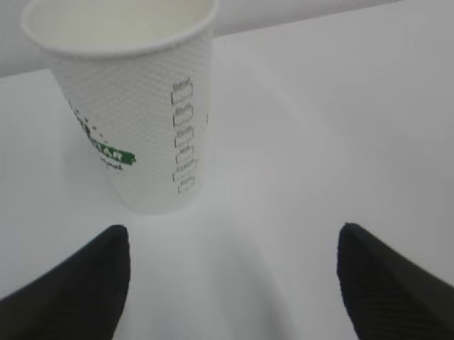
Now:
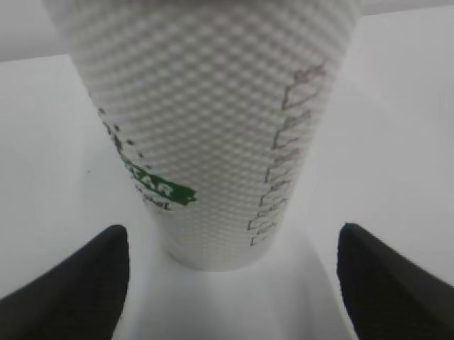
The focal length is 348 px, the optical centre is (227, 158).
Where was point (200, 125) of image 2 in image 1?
[129, 114]
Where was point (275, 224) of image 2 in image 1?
[192, 177]
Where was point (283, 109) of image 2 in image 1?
[172, 104]
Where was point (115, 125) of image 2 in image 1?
[85, 118]
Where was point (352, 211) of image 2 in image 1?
[251, 171]
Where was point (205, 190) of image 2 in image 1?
[140, 153]
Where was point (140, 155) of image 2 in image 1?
[101, 135]
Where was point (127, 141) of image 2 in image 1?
[92, 127]
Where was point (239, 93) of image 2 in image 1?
[145, 98]
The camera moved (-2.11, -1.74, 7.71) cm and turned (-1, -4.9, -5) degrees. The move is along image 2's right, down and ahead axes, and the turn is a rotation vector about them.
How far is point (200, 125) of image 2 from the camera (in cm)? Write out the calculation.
Same point in image 1: (129, 114)
Lens distortion: small
Corrected for the turn = (129, 114) rotated by (1, 4.9, 5) degrees = (165, 102)
Shift in x = 165 - 200 = -35 px
Pixels from centre = 165 - 227 = -62 px
Depth = (focal length × move right - pixels from centre × move ahead) / shift = (348 × (-2.11) - (-62) × 7.71) / (-35) = (-734.28 - (-478.02)) / (-35) = -256.26 / (-35) = 7.3 cm
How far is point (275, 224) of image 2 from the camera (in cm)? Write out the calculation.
Same point in image 1: (192, 177)
Lens distortion: small
Corrected for the turn = (192, 177) rotated by (1, 4.9, 5) degrees = (221, 169)
Shift in y = 169 - 224 = -55 px
Pixels from centre = 169 - 158 = 11 px
Depth = (focal length × move down - pixels from centre × move ahead) / shift = (348 × (-1.74) - 11 × 7.71) / (-55) = (-605.52 - 84.81) / (-55) = -690.33 / (-55) = 12.6 cm
